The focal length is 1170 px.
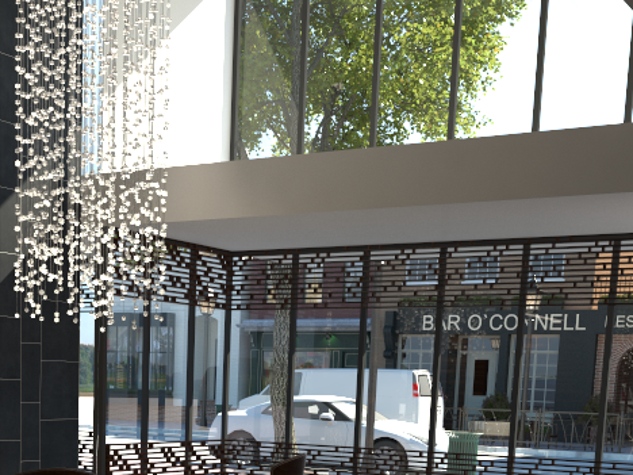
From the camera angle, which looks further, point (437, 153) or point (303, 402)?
point (303, 402)

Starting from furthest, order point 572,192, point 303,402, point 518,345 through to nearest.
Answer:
1. point 303,402
2. point 518,345
3. point 572,192

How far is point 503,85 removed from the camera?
495 inches

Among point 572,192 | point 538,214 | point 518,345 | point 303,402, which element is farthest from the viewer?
point 303,402

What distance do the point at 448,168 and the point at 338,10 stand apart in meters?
3.92

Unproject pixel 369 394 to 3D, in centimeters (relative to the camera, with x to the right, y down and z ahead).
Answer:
(60, 165, 1281)

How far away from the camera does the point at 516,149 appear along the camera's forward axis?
32.6 ft

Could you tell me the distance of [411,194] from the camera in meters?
10.3

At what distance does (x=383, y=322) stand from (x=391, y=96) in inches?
90.0

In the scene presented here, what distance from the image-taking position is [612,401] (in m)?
11.6

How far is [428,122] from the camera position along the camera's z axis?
12914mm

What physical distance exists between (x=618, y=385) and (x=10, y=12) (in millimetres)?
6521

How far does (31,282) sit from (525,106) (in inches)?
210

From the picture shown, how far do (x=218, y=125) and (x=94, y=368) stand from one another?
3.45 meters

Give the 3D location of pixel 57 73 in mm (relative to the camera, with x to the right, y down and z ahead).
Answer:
(-2125, -1298, 10152)

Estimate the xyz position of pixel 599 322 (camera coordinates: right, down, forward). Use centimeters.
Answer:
(271, 84, 1176)

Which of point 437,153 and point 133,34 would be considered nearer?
point 437,153

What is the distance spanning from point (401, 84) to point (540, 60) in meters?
1.45

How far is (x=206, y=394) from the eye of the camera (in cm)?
1338

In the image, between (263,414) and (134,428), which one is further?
(263,414)

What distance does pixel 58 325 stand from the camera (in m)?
11.2

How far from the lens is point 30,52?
1018 centimetres

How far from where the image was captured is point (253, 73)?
1401cm
